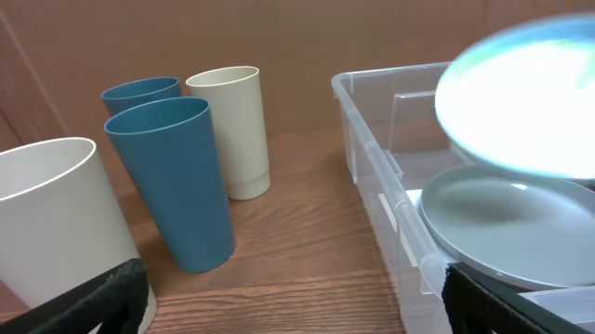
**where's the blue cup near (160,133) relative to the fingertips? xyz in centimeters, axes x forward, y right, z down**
[13.6, -10.5, -6.1]

